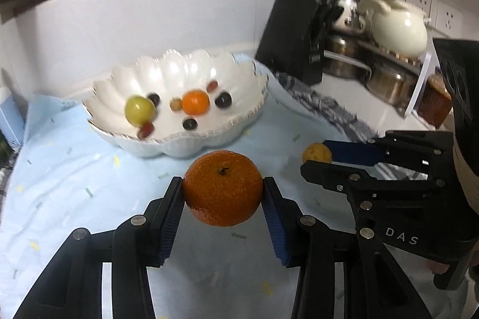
Is the mandarin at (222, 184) under 9 cm across? Write 1 for yes and 0 for no. Answer: 1
which direction in depth does the green fruit at (140, 110) travel to get to the mandarin: farther from the camera or closer to it? Answer: closer
Is the green fruit at (140, 110) to the right of the mandarin or to the left of it, in the image? Answer: left
Which vertical direction in the frame gets the mandarin over to the green fruit at (140, 110)? Answer: up
